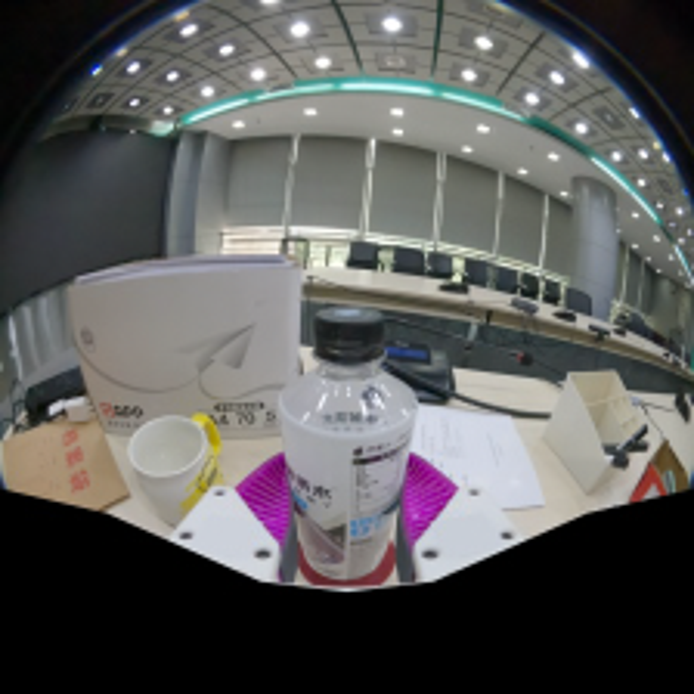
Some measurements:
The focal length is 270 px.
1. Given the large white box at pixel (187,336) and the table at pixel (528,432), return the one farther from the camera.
the table
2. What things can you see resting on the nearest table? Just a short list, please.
Bottle, mug, white package, brown envelope, papers, pen holder
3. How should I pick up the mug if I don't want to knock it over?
Grip it gently by its yellow handle and lift it straight up, keeping it upright.
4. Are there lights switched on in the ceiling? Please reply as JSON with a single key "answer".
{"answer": "yes"}
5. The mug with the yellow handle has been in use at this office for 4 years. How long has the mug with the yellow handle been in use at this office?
It has been in use there for 4 years.
